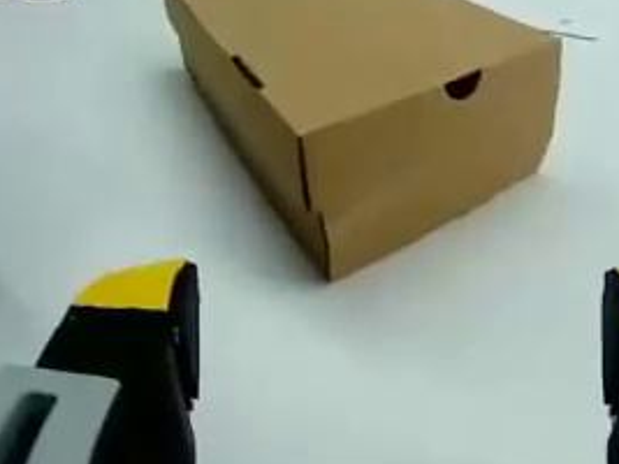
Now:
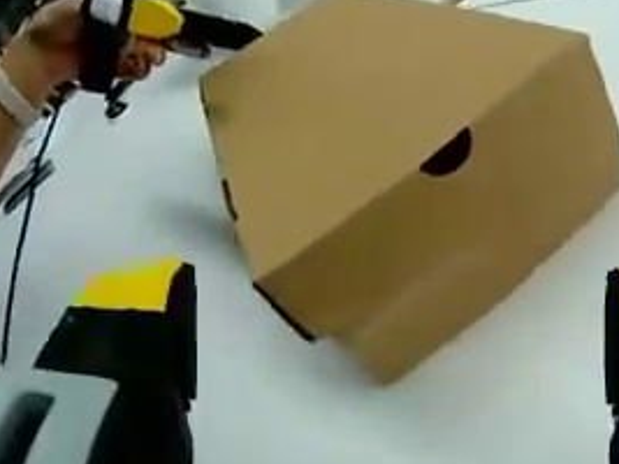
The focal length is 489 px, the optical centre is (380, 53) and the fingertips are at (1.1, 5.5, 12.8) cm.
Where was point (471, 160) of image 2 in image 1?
[467, 98]
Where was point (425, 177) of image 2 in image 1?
[443, 96]
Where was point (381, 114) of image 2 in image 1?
[387, 45]
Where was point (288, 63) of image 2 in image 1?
out of view
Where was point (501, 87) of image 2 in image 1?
[499, 52]
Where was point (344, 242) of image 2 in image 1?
[359, 128]
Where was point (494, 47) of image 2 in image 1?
[481, 26]
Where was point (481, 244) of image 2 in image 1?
[445, 173]
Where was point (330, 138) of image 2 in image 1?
[339, 49]
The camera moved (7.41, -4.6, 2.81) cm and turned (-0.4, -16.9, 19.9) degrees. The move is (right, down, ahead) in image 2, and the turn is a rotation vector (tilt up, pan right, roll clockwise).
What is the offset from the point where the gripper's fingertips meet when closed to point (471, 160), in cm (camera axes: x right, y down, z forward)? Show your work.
Match in image 1: (467, 98)
Lens distortion: small
Without the rotation = (467, 98) rotated by (0.4, 16.9, -19.9) degrees = (637, 37)
Parallax in x = 637 - 471 = 166 px
Pixels from centre = 637 - 380 = 257 px
Depth = (focal length * move right - pixels from centre * move ahead) / parallax = (489 * 7.41 - 257 * 2.81) / 166 = (3623.49 - 722.17) / 166 = 2901.32 / 166 = 17.5 cm
Right of the camera ~ 3.4 cm
Down from the camera ~ 3.9 cm
Offset = (right, down, depth) - fingertips = (3.4, 3.9, 17.5) - (1.1, 5.5, 12.8) = (2.3, -1.6, 4.7) cm
Between the fingers? no
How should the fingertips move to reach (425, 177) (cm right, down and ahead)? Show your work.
Match in image 1: (443, 96)
Lens distortion: small
Without the rotation = (443, 96) rotated by (0.4, 16.9, -19.9) degrees = (609, 44)
Parallax in x = 609 - 425 = 184 px
Pixels from centre = 609 - 380 = 229 px
Depth = (focal length * move right - pixels from centre * move ahead) / parallax = (489 * 7.41 - 229 * 2.81) / 184 = (3623.49 - 643.49) / 184 = 2980 / 184 = 16.2 cm
Right of the camera = (x - centre x) * depth / focal length = (425 - 380) * 16.2 / 489 = 1.5 cm
Down from the camera = (y - centre y) * depth / focal length = (177 - 53) * 16.2 / 489 = 4.1 cm
Offset = (right, down, depth) - fingertips = (1.5, 4.1, 16.2) - (1.1, 5.5, 12.8) = (0.4, -1.4, 3.4) cm
Between the fingers? no
